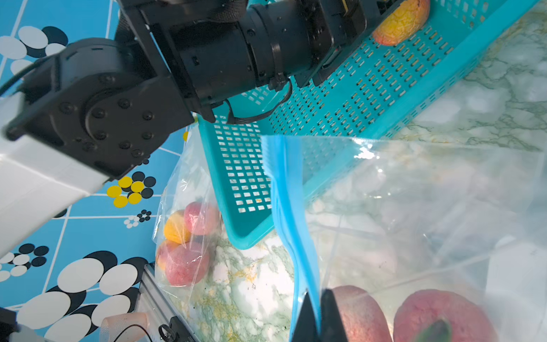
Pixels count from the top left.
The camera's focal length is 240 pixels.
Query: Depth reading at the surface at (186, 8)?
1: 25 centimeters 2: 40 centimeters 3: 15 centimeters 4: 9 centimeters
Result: 3
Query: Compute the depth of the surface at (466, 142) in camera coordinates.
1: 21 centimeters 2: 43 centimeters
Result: 1
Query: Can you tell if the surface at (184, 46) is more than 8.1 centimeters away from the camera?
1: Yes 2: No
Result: 1
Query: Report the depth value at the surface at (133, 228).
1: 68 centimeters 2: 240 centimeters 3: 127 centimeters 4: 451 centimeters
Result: 1
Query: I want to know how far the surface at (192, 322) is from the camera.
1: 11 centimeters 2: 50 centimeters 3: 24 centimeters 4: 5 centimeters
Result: 2
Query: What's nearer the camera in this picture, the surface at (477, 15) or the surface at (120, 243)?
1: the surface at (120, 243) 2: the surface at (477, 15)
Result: 2
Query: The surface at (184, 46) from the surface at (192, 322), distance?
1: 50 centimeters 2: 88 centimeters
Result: 1
